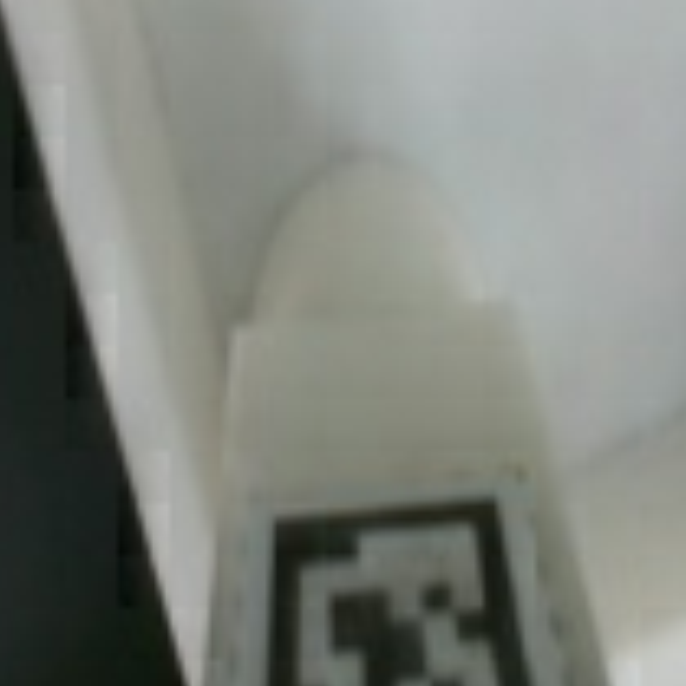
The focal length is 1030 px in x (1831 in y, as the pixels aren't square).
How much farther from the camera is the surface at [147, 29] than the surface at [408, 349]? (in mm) 32 mm
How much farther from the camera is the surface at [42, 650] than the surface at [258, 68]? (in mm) 23 mm
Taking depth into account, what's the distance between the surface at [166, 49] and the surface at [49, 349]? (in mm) 30 mm
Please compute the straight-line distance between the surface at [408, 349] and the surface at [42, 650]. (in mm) 80 mm
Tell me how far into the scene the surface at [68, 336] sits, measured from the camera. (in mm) 141 mm
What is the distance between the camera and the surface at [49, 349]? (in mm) 141 mm
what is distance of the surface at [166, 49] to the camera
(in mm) 130 mm
